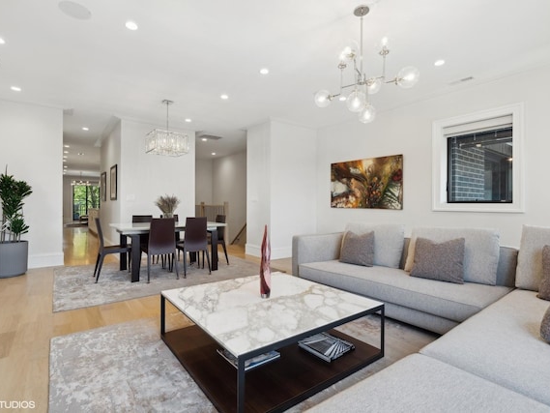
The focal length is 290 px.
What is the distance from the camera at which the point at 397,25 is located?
284cm

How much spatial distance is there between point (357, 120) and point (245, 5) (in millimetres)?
3725

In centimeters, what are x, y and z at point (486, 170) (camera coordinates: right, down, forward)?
(304, -51, 431)

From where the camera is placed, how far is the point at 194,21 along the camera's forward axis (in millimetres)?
2721

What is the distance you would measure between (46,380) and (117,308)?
128cm

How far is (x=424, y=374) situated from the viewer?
1167 millimetres

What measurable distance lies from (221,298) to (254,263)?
3.39 meters

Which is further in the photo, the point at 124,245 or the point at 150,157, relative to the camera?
the point at 150,157

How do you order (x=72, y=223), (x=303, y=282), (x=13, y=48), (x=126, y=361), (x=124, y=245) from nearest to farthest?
(x=126, y=361), (x=303, y=282), (x=13, y=48), (x=124, y=245), (x=72, y=223)

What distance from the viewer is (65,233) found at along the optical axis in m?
10.4

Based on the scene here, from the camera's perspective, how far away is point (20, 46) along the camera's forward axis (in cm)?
306

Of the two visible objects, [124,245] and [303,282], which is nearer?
[303,282]

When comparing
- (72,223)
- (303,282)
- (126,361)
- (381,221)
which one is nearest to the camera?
(126,361)

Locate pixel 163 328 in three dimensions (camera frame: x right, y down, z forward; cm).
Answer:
(-88, 96, 228)

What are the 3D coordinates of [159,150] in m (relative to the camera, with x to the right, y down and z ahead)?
(-2.04, -0.99, 5.09)

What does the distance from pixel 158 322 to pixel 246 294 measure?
40.7 inches

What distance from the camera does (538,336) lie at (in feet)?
4.92

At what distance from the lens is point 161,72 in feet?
12.2

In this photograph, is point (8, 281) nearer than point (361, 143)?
Yes

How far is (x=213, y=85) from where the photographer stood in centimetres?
419

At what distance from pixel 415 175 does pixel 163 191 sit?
4.93 metres

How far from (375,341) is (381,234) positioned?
1.35 meters

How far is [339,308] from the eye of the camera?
1.94 meters
